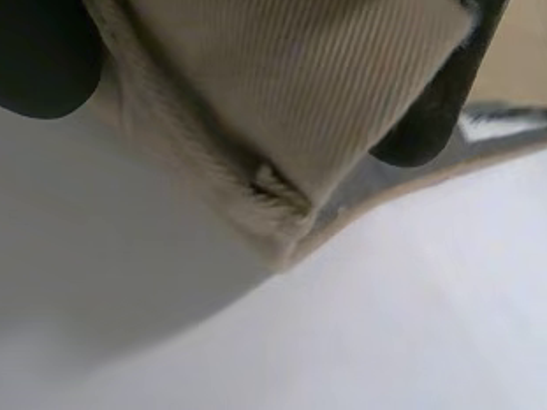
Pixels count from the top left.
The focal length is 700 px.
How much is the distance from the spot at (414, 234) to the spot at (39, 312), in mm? I'd say 132 millimetres.
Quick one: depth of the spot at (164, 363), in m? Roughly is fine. I'd say 0.16 metres.
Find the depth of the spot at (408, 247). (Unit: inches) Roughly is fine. Looks like 9 inches.
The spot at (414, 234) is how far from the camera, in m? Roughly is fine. Depth: 0.24 metres.
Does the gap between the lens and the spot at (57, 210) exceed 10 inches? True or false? False
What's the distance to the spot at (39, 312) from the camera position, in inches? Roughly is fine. It's roughly 6 inches from the lens.
